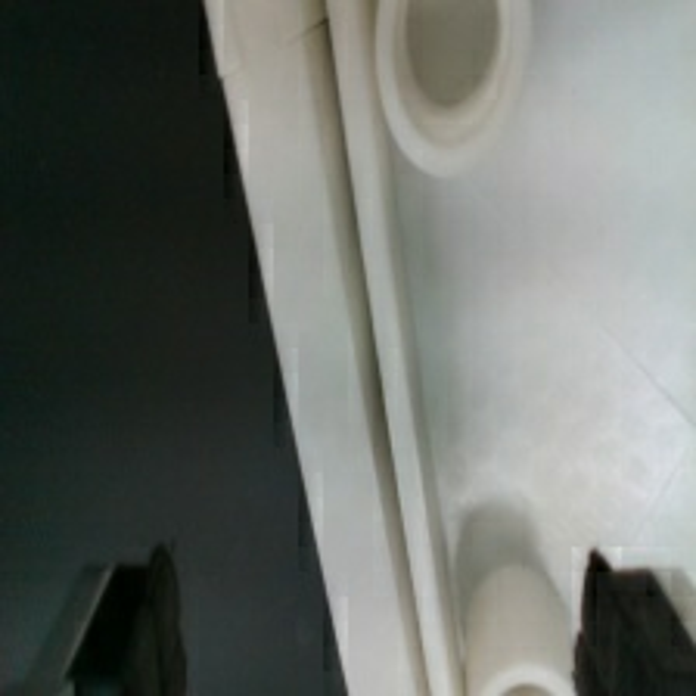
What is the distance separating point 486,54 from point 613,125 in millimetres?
36

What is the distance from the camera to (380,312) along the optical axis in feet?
0.40

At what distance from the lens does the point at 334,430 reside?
0.13 metres

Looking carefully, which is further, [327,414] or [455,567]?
[455,567]

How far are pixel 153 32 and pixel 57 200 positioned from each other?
0.05m

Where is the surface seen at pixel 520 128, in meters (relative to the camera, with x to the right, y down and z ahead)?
(0.045, -0.032, 0.133)

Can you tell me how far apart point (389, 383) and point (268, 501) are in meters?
0.07

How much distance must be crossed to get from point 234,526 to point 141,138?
0.08m

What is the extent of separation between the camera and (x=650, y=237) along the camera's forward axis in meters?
0.14

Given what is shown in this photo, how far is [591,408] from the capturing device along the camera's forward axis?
148 millimetres

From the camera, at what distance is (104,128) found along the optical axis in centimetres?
15.1

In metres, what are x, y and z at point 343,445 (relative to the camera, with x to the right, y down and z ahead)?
(-0.003, 0.016, 0.133)

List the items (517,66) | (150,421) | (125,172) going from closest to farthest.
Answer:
(517,66) < (125,172) < (150,421)

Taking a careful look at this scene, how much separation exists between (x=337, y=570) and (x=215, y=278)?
0.211 feet

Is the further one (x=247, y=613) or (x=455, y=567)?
(x=247, y=613)

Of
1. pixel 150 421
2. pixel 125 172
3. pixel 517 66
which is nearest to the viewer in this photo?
pixel 517 66

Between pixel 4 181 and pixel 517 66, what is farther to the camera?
pixel 4 181

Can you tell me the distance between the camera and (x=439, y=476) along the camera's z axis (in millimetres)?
160

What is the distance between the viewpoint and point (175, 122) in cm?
14.7

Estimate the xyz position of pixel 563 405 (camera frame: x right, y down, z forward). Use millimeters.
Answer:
(64, 11, 149)

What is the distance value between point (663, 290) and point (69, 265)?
18.2cm

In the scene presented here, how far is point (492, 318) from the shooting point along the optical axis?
0.15 metres

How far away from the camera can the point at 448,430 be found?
15.6cm
